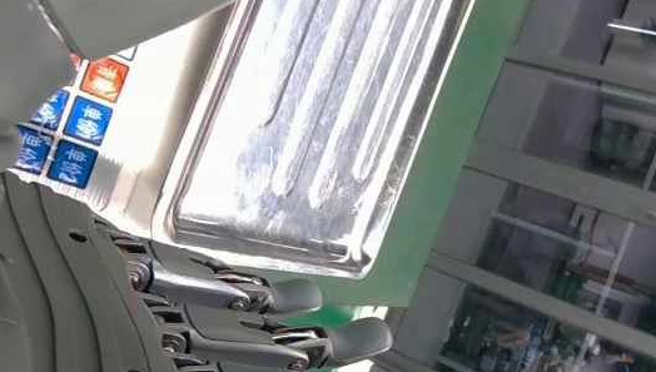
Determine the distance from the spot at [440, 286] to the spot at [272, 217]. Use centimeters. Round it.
That's roughly 269 centimeters.
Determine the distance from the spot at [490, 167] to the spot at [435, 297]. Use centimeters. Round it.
That's roughly 79 centimeters.
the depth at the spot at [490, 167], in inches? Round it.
Maybe 117 inches.
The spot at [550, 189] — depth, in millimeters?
2815 millimeters or so.
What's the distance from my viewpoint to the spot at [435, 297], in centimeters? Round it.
About 286 centimeters from the camera.
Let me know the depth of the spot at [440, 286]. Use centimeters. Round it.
Looks like 287 centimeters.
